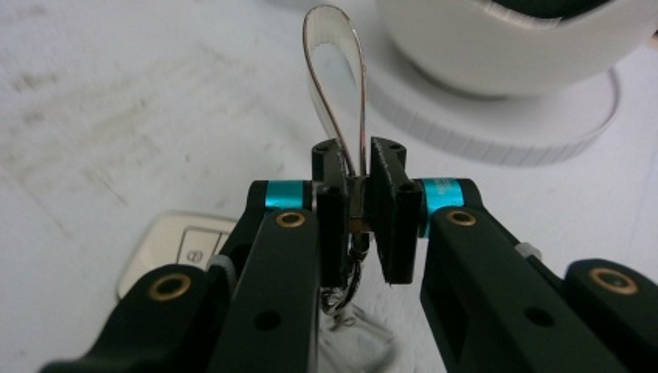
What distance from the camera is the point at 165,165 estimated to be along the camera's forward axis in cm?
15.6

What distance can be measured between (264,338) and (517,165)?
0.556 ft

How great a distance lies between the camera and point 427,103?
17.7 centimetres

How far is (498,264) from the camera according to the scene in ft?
0.198

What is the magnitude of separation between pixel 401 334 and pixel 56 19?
0.906 feet

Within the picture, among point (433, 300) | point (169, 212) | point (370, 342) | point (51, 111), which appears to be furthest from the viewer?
point (51, 111)

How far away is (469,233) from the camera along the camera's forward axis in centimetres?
6.9

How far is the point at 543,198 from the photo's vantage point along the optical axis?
165 millimetres

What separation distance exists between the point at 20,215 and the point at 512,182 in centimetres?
22.0

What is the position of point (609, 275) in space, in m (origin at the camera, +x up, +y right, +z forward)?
(-0.016, 0.049, 0.059)

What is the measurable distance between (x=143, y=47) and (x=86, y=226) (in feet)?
0.412

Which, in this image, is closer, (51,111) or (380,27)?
(51,111)

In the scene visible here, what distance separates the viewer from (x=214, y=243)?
121mm

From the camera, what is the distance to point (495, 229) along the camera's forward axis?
71mm

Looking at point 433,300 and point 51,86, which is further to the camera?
point 51,86

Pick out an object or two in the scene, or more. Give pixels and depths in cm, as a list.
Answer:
- fob (183,249): 11.7 cm
- bowl (495,47): 13.4 cm

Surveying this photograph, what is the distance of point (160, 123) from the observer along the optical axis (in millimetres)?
171

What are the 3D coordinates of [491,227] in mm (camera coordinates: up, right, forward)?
(-9, 34, 71)
